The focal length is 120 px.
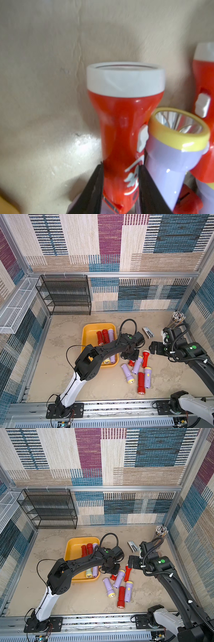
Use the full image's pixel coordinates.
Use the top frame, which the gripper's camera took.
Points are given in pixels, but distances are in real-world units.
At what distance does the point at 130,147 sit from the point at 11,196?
0.121 m

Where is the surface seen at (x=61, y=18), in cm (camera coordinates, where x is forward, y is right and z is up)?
(7.8, -2.8, 5.1)

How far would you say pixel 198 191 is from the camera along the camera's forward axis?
0.130 meters

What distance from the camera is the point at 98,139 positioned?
0.109 metres

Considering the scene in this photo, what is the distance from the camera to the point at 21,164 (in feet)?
0.368

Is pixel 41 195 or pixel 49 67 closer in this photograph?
pixel 49 67

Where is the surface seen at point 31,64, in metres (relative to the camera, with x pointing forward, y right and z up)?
(0.086, -0.049, 0.026)

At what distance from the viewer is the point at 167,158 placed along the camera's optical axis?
8.2 centimetres

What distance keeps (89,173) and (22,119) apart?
7.3cm

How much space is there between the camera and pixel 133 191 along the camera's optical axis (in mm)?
89

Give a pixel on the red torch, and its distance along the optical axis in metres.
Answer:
(119, 130), 0.073 metres

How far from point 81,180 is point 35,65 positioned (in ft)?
0.337

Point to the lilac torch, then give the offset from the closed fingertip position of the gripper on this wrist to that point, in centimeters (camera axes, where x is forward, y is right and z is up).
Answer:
(169,153), offset (-1.6, 3.1, 1.7)

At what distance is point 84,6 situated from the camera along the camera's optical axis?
0.249ft

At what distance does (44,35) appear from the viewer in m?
0.081

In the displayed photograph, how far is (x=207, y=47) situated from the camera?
0.256 feet

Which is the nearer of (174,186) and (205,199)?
(174,186)

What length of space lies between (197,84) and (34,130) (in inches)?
5.42
